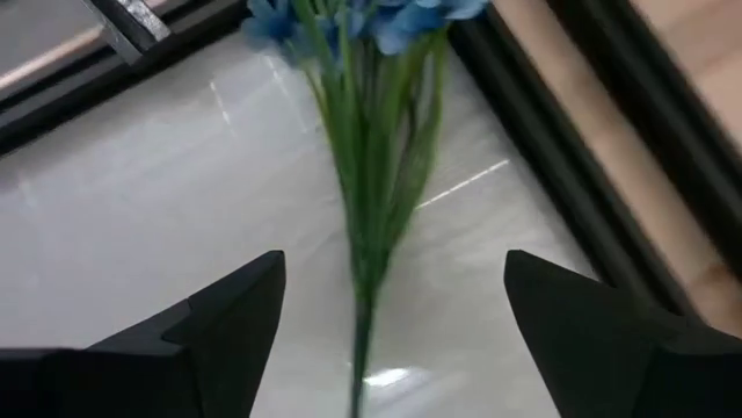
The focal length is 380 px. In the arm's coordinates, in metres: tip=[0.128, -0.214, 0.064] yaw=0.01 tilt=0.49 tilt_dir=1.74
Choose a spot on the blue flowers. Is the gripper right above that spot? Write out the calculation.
Blue flowers: at (371, 163)
Spot straight below the gripper: (404, 262)
Gap right in the picture ≈ -0.015 m
Gap up in the picture ≈ 0.044 m
Picture right, in the arm's axes = (cos(yaw), sin(yaw)) = (cos(0.01), sin(0.01)) = (1.000, 0.010)
Picture up, in the arm's axes = (-sin(yaw), cos(yaw)) = (-0.010, 1.000)
Move = gap right × picture right + gap up × picture up = -0.015 × (1.000, 0.010) + 0.044 × (-0.010, 1.000) = (-0.015, 0.044) m
New position = tip + move = (0.128, -0.214) + (-0.015, 0.044) = (0.113, -0.170) m
Distance to move = √((-0.015)² + 0.044²) = 0.046 m
Lined up (within 0.02 m)? 0.046 ≥ 0.02, so no
